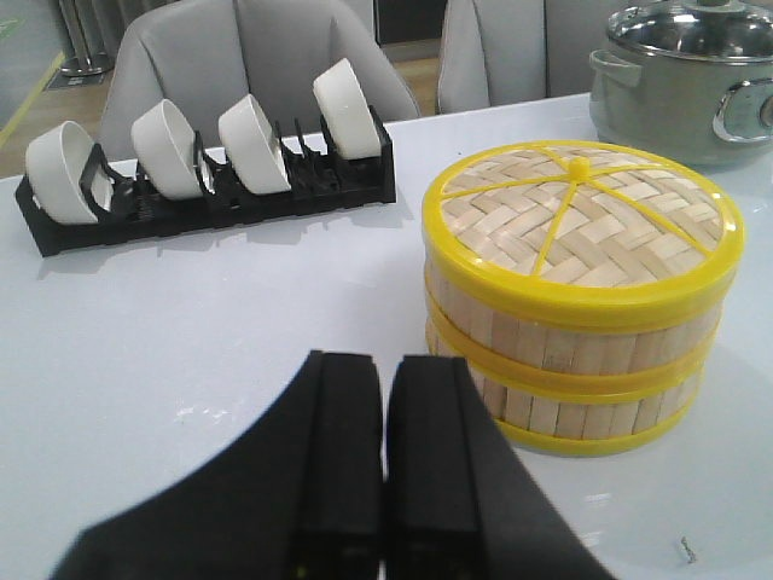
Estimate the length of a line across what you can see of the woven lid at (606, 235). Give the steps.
True span ≈ 20.4 cm
Edges: (425, 224), (741, 244)
Apparent span = √((741 − 425)² + (244 − 224)²) = 317 px
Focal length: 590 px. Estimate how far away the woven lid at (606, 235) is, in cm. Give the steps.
Distance = focal length × true span ÷ apparent span = 590 × 20.4 ÷ 317 = 38.0 cm
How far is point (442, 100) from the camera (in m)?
0.990
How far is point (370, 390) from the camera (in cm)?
10.1
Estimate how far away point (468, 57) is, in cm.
101.7
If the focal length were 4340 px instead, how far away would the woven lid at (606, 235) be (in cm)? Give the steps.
Distance = focal length × true span ÷ apparent span = 4340 × 20.4 ÷ 317 = 279.3 cm
